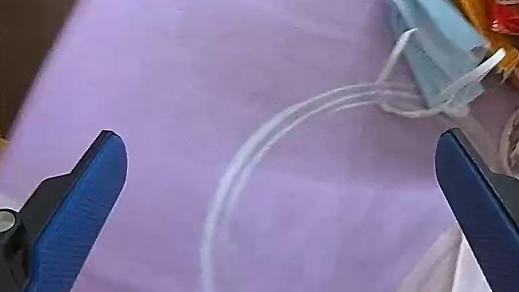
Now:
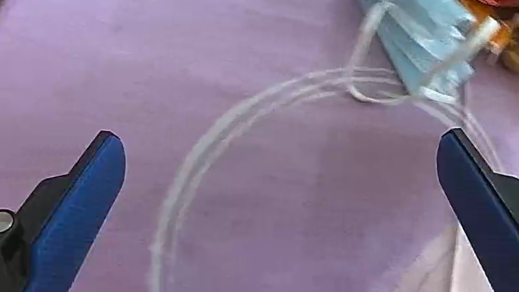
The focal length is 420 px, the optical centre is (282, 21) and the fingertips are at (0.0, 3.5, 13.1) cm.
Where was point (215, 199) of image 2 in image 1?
[263, 188]
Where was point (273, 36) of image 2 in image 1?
[314, 51]
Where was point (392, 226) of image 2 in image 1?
[409, 222]
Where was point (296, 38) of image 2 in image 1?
[334, 54]
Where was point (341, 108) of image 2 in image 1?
[370, 117]
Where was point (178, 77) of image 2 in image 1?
[231, 83]
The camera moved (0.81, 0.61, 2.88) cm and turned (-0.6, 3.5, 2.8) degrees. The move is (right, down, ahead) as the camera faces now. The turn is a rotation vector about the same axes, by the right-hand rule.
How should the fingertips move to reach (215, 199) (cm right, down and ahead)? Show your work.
Same point in image 1: (263, 188)
Lens distortion: too large to triangulate
Depth by eye ≈ 14.1 cm
Right of the camera ≈ -2.4 cm
Down from the camera ≈ 6.4 cm
From the fingertips = (right, down, depth) - fingertips = (-2.4, 6.4, 14.1) - (0.0, 3.5, 13.1) = (-2.4, 2.9, 1.0) cm
Between the fingers? no
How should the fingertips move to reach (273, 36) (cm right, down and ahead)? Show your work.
Same point in image 1: (314, 51)
Lens distortion: small
Corrected for the turn = (314, 51) rotated by (0.6, -3.5, -2.8) degrees = (290, 46)
Parallax in x = 290 - 273 = 17 px
Pixels from centre = 290 - 282 = 8 px
Depth = (focal length · move right - pixels from centre · move ahead) / parallax = (420 · 0.81 - 8 · 2.88) / 17 = (340.2 - 23.04) / 17 = 317.16 / 17 = 18.7 cm
Right of the camera = (x - centre x) · depth / focal length = (273 - 282) · 18.7 / 420 = -0.4 cm
Down from the camera = (y - centre y) · depth / focal length = (36 - 21) · 18.7 / 420 = 0.7 cm
From the fingertips = (right, down, depth) - fingertips = (-0.4, 0.7, 18.7) - (0.0, 3.5, 13.1) = (-0.4, -2.8, 5.6) cm
Between the fingers? no
